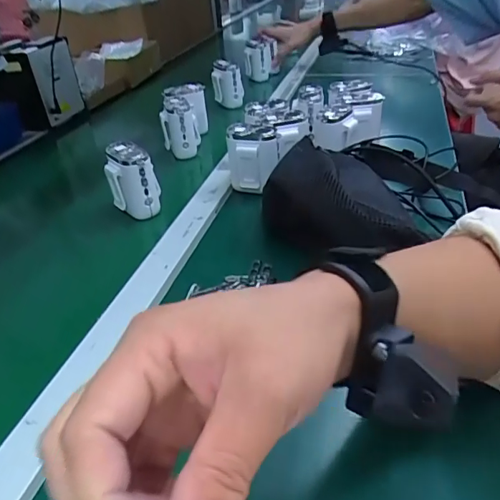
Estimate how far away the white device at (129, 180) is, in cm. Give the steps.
Edges: (120, 141), (144, 219)
Actual span ~ 10.4 cm
Apparent span = sqrt((144 - 120)**2 + (219 - 141)**2) = 82 px
Focal length ~ 460 px
Distance from the camera = focal length * actual span / apparent span = 460 * 10.4 / 82 = 58.3 cm
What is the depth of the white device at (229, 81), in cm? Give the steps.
Edges: (223, 59), (231, 109)
Actual span ~ 10.3 cm
Apparent span = sqrt((231 - 223)**2 + (109 - 59)**2) = 51 px
Distance from the camera = focal length * actual span / apparent span = 460 * 10.3 / 51 = 92.9 cm
